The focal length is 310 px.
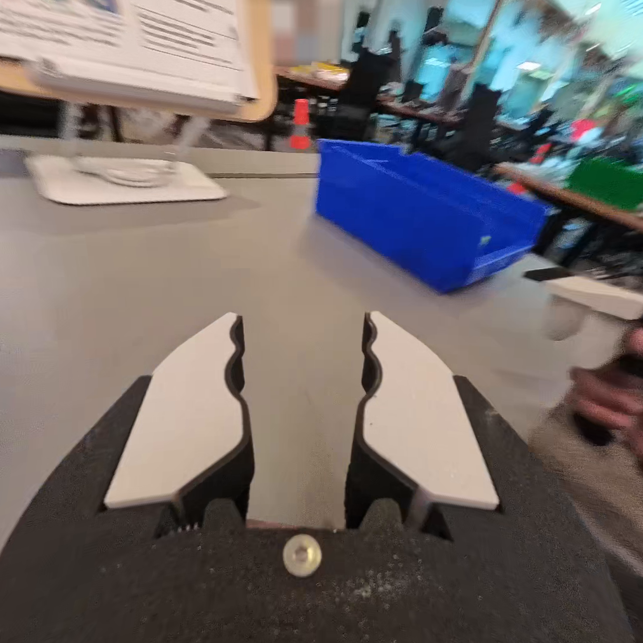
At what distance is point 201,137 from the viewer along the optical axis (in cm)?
347.7

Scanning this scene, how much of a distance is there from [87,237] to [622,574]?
0.598m

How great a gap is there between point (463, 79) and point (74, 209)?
10.743 feet

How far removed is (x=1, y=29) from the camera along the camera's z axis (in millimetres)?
262

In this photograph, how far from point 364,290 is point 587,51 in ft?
25.107

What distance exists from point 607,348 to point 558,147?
19.605 feet

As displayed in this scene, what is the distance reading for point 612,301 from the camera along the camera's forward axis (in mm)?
217

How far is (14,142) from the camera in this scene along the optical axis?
0.468m

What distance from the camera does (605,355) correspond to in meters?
0.231

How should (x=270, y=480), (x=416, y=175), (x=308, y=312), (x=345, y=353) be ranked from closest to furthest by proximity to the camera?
(x=270, y=480)
(x=345, y=353)
(x=308, y=312)
(x=416, y=175)

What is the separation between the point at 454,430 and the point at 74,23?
0.454 m

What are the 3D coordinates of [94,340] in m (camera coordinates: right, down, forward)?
(-0.168, 0.014, 0.223)

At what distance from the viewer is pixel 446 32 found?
3.731 m

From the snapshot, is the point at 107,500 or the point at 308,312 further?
the point at 308,312

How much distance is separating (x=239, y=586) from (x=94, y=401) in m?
0.195

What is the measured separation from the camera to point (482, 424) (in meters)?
0.077

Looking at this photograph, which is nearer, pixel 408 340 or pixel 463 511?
pixel 463 511

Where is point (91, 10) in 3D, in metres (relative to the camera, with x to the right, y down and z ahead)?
(-0.218, -0.292, 0.301)

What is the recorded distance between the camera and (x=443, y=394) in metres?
0.085

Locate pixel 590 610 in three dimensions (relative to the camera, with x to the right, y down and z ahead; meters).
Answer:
(0.040, 0.043, 0.046)

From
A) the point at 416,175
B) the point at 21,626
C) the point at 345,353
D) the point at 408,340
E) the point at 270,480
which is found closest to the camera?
the point at 21,626

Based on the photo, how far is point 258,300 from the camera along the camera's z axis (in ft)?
1.016

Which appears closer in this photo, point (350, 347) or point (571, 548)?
point (571, 548)
